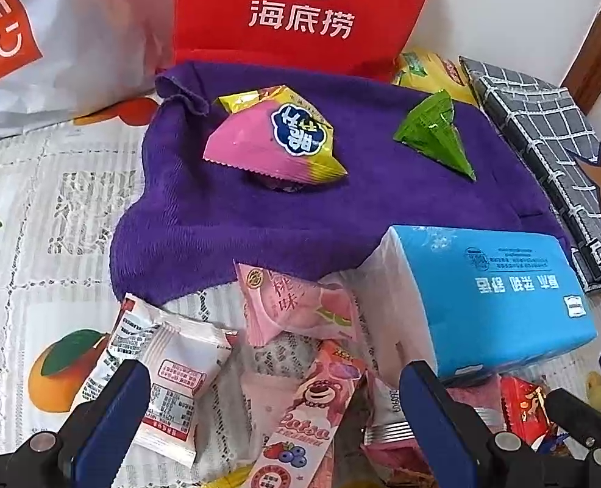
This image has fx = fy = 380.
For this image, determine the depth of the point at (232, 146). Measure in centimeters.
About 21.6 centimeters

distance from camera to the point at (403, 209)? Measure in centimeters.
About 29.0 centimeters

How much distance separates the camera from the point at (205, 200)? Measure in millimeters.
About 231 millimeters

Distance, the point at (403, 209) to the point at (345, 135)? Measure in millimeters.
About 94 millimeters

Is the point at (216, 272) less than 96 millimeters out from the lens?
No

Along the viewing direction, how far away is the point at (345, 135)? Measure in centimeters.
About 33.6 centimeters

